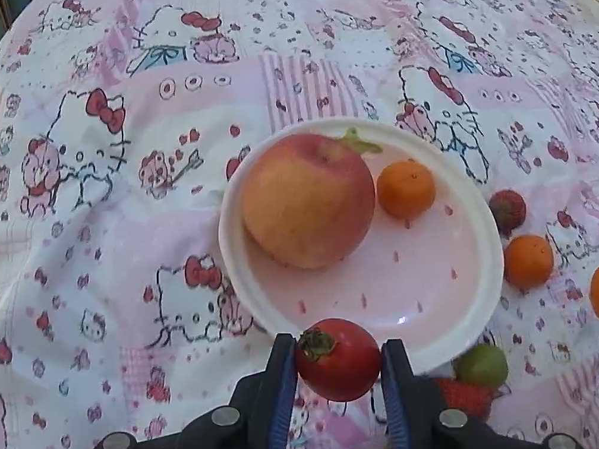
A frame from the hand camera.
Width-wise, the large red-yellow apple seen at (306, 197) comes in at 7.9 centimeters.
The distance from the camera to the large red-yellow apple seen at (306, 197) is 18.7 centimeters.
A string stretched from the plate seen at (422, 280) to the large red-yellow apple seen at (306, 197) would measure 11.6 centimeters.
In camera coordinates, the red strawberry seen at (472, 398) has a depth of 19.4 centimeters.
